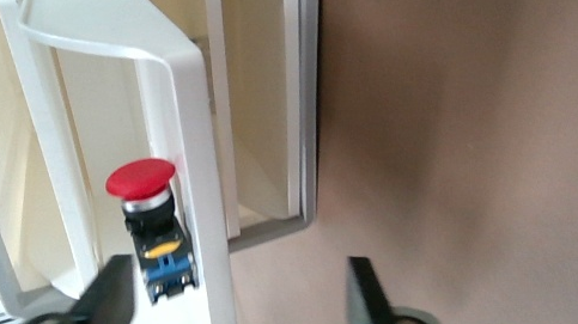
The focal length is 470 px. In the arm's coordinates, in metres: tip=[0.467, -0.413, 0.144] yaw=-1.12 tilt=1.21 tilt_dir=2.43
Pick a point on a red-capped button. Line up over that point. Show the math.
Red-capped button: pixel (138, 181)
Going straight down, the gripper lands at: (540, 188)
Error right in the picture ≈ -0.115 m
Error up in the picture ≈ -0.021 m
Picture right, in the arm's axes = (cos(yaw), sin(yaw)) = (cos(-1.12), sin(-1.12)) = (0.436, -0.900)
Picture up, in the arm's axes = (-sin(yaw), cos(yaw)) = (0.900, 0.436)
Move = error right * picture right + error up * picture up = -0.115 * (0.436, -0.900) + (-0.021) * (0.900, 0.436) = (-0.069, 0.094) m
Goal = tip + move = (0.467, -0.413) + (-0.069, 0.094) = (0.398, -0.319) m
Distance to move = sqrt((-0.069)^2 + 0.094^2) = 0.117 m
Lined up to begin with (within 0.02 m)? 0.117 >= 0.02, so no
